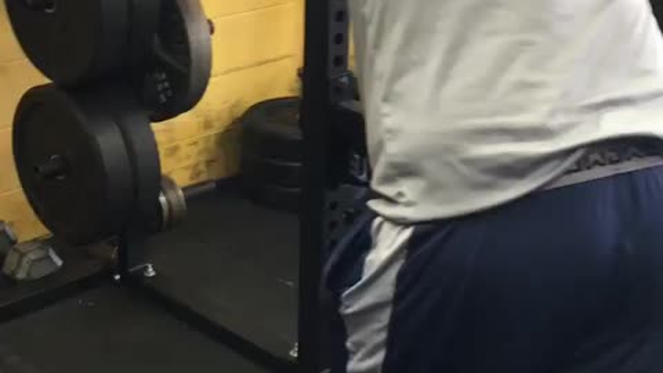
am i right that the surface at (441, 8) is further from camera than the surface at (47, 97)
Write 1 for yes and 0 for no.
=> 0
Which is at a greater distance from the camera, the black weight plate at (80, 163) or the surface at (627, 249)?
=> the black weight plate at (80, 163)
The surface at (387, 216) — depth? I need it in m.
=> ~3.07 meters
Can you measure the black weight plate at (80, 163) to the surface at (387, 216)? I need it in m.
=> ~1.33 meters
